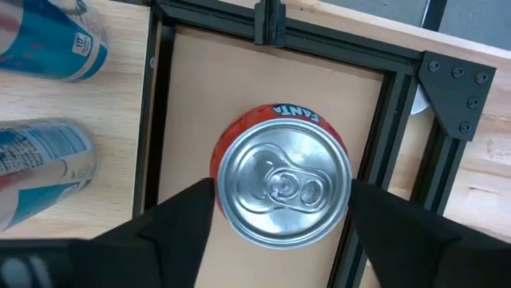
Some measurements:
L/R offset from the gripper to the blue can located at 53,47 (mm) = left: 115
fingertip approach distance the white can located at 49,156 (mm) = 29
the blue can located at 53,47 camera range (mm) = 130
fingertip offset to the silver-topped can located at 281,168 (mm) = left: 2, up: 11, back: 4
end effector centering move for the white can located at 49,156 (mm) = left: 122, up: 2
